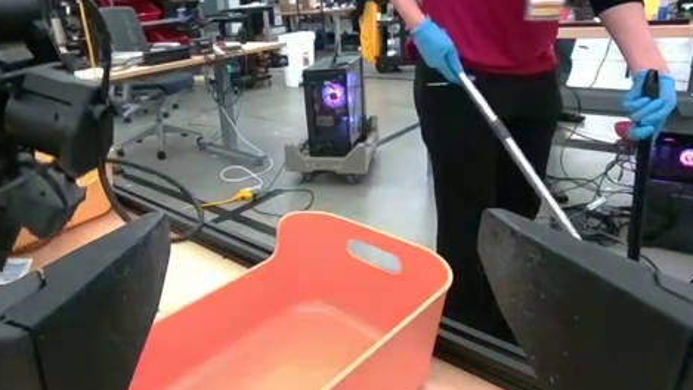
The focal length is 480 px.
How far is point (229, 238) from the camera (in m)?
0.48
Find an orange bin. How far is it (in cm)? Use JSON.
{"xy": [309, 337], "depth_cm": 34.9}
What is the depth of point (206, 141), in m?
3.31
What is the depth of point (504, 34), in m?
0.87
